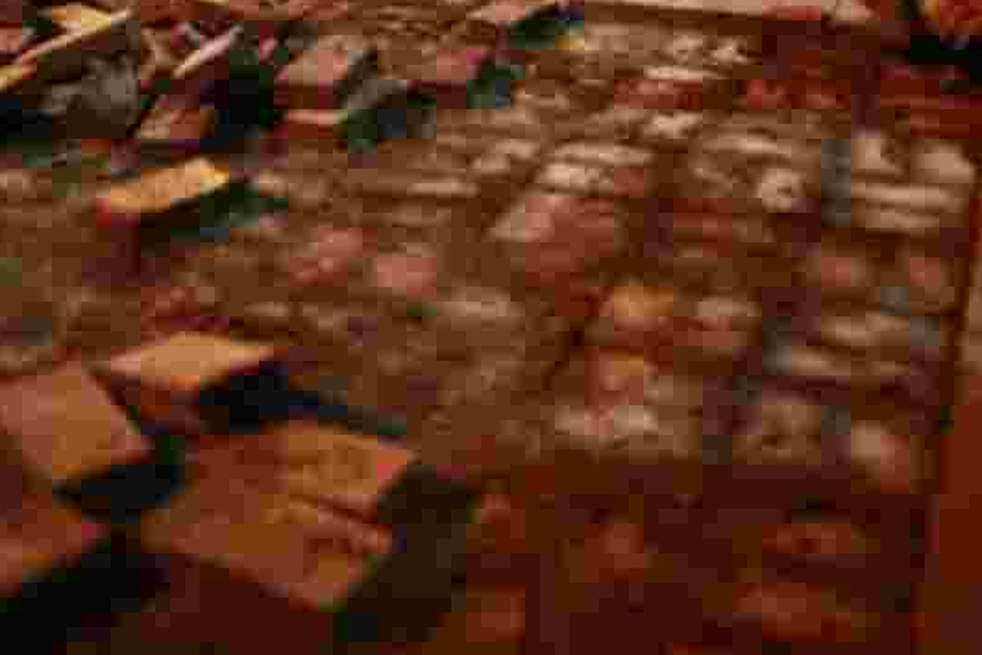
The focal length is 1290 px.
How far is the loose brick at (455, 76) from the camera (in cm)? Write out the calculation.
Edges: (409, 72), (482, 72)
Actual span ≈ 18.1 cm
Apparent span = 482 - 409 = 73 px
Distance from the camera = focal length · actual span / apparent span = 1290 · 18.1 / 73 = 319.8 cm
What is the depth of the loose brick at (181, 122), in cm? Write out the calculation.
Edges: (138, 127), (216, 132)
Actual span ≈ 17.9 cm
Apparent span = √((216 - 138)² + (132 - 127)²) = 78 px
Distance from the camera = focal length · actual span / apparent span = 1290 · 17.9 / 78 = 296.0 cm
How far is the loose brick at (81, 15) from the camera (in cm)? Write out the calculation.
Edges: (46, 15), (114, 15)
Actual span ≈ 18.9 cm
Apparent span = 114 - 46 = 68 px
Distance from the camera = focal length · actual span / apparent span = 1290 · 18.9 / 68 = 358.5 cm
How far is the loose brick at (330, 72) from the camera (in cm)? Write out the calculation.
Edges: (288, 108), (359, 38)
Actual span ≈ 23.9 cm
Apparent span = √((359 - 288)² + (108 - 38)²) = 100 px
Distance from the camera = focal length · actual span / apparent span = 1290 · 23.9 / 100 = 308.3 cm
